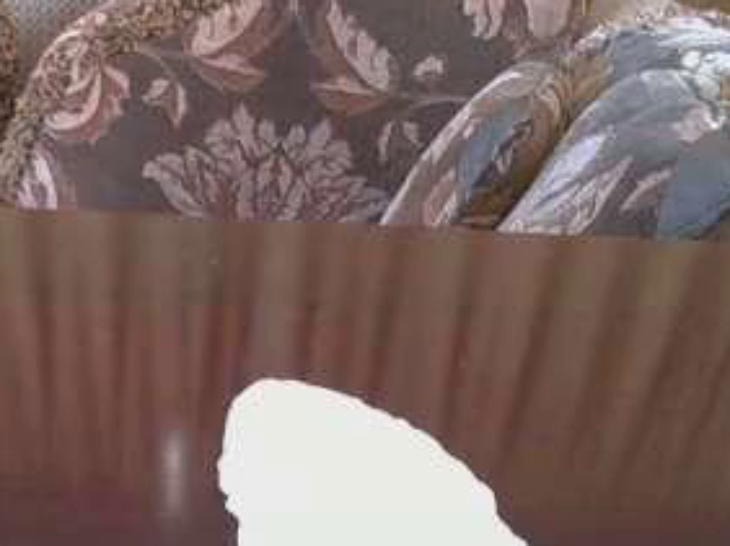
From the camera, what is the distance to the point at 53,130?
124.1cm

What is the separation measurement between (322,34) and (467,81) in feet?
0.607

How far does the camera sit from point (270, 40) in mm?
1267

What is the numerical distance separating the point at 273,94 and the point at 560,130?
391 millimetres

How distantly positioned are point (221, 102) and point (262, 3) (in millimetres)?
126

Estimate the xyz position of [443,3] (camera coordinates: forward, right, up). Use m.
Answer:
(1.268, 0.090, 0.317)

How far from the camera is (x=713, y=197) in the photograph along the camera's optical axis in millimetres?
781

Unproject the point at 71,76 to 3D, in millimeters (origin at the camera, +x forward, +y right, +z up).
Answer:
(1237, -357, 239)

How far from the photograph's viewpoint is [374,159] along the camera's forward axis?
129.8cm

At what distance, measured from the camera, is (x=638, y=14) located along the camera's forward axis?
1349mm

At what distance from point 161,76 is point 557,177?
1.815 feet

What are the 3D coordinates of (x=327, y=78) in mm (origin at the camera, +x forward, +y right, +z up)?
(1279, -48, 235)

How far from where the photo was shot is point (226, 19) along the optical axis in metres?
1.261

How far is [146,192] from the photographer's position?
4.126 ft

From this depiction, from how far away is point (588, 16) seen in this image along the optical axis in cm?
135.5

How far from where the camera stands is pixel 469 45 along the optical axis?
127.8 centimetres
